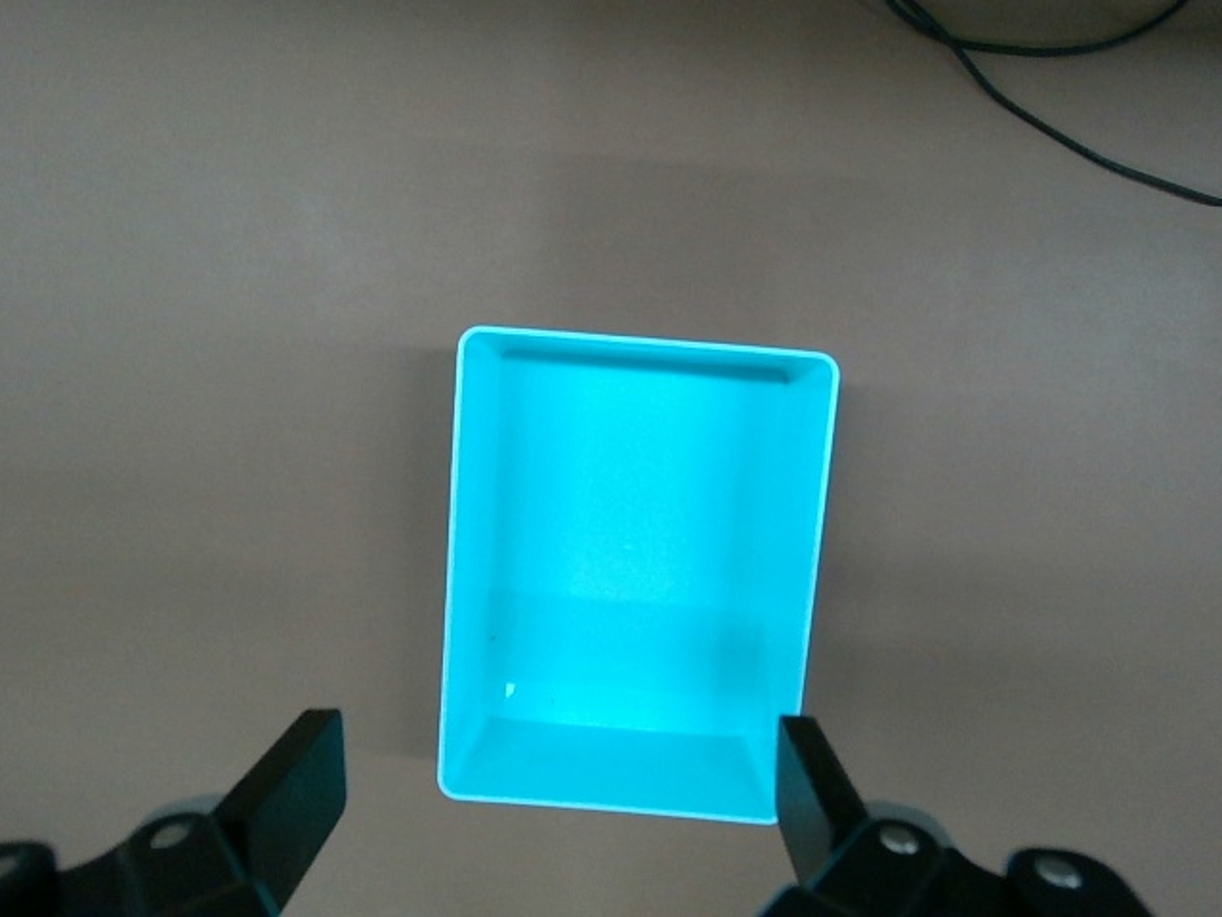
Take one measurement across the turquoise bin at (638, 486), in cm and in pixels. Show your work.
Real span ≈ 24.5 cm
Opposite edges: (449, 560), (813, 589)
Span in pixels = √((813 - 449)² + (589 - 560)²) = 365 px
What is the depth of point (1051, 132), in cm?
54.1
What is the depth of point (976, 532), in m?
0.577
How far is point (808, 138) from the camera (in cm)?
54.6
